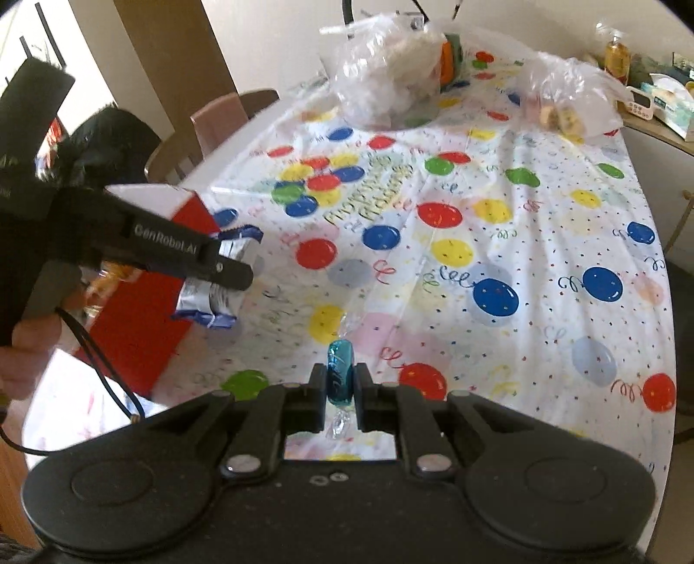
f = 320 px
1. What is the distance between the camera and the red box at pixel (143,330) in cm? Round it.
28 centimeters
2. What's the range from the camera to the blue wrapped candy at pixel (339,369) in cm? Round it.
13 centimeters
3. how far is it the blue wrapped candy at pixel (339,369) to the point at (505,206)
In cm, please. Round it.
31 centimeters
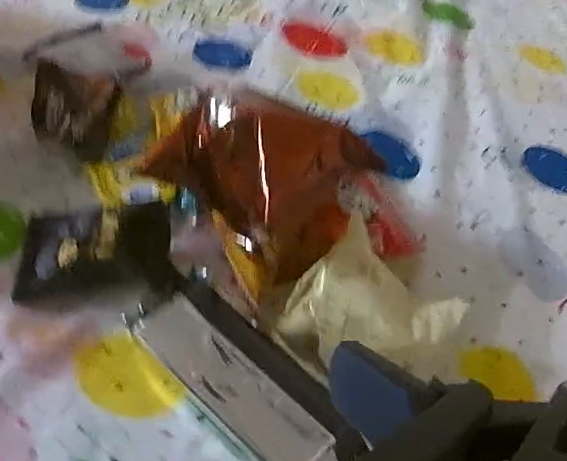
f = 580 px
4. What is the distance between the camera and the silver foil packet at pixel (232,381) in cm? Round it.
24 centimeters
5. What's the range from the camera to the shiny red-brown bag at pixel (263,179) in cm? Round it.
23 centimeters
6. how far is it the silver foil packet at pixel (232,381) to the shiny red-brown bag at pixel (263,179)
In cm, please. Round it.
8 centimeters
